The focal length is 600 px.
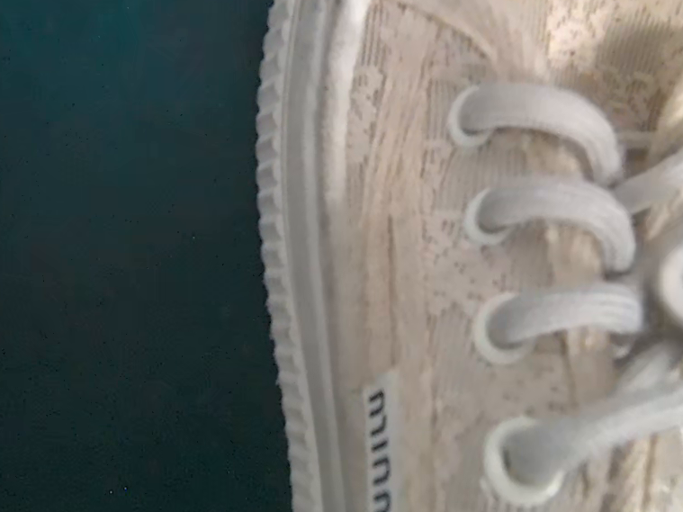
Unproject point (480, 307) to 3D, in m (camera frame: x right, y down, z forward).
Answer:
(0.020, 0.007, 0.083)

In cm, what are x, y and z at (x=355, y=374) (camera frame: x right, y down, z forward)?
(0.3, 1.7, 9.3)

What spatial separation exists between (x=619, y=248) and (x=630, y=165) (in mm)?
21

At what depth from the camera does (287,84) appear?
0.109 metres

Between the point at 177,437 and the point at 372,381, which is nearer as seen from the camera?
the point at 372,381

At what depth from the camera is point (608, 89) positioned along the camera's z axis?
0.341 ft

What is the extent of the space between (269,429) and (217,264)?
3.6cm

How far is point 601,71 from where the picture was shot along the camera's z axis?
105 mm

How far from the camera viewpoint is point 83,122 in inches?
5.17

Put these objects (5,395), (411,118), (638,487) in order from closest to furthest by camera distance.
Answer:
(638,487) < (411,118) < (5,395)

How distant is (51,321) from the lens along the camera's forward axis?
0.426ft

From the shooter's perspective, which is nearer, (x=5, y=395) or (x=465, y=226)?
(x=465, y=226)

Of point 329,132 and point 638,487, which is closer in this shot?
point 638,487

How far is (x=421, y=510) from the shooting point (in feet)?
0.249

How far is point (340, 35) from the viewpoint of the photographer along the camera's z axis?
103mm

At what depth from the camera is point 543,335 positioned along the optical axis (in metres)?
0.079

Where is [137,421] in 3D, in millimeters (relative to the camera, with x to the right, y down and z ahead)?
(-42, 33, 133)

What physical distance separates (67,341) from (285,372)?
4.9 centimetres

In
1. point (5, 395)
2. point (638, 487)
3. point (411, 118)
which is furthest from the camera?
point (5, 395)

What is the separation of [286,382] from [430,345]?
3.6 cm

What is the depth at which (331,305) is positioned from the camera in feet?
0.325

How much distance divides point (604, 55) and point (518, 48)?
0.74 inches

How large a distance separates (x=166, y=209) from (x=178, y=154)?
1.1 cm
